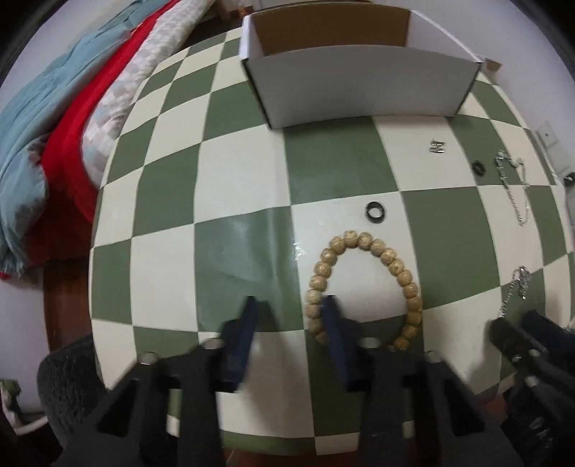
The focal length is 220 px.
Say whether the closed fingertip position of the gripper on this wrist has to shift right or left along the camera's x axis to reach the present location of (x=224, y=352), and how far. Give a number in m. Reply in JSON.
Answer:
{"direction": "left", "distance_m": 0.025}

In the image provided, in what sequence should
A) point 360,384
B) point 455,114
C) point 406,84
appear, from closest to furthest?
1. point 360,384
2. point 406,84
3. point 455,114

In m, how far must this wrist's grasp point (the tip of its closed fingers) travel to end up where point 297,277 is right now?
0.01

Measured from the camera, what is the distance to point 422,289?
0.12 meters

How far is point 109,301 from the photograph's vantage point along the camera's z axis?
0.16 metres

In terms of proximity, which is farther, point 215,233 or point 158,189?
point 158,189

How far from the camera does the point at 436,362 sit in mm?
61

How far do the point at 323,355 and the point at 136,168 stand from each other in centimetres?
24.8

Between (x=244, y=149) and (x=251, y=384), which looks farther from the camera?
(x=244, y=149)

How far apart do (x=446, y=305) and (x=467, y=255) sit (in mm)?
38

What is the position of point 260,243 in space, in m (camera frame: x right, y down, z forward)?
(-0.018, 0.000, 0.143)

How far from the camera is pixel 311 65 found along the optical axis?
10.3cm

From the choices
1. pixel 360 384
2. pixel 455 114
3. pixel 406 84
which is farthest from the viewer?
pixel 455 114

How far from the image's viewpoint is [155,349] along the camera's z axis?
0.456 ft

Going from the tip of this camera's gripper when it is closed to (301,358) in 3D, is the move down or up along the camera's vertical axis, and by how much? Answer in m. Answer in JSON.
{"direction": "down", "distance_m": 0.036}

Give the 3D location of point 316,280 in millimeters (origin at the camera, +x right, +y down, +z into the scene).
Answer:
(16, 21, 128)

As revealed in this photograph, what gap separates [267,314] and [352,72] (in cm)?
16.7

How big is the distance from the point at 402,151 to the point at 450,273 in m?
0.09

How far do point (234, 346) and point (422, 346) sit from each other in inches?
4.43

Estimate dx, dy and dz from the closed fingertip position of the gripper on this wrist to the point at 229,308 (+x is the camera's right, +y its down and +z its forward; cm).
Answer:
(-3.9, 0.8, 0.6)

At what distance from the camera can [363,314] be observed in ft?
0.40

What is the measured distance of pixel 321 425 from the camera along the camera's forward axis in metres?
0.11

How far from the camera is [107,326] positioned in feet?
0.50

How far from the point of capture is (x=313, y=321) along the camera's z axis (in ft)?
0.41

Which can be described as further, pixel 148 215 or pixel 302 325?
pixel 148 215

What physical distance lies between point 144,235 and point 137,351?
0.340 feet

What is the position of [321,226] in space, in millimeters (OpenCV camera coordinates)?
(20, -11, 138)
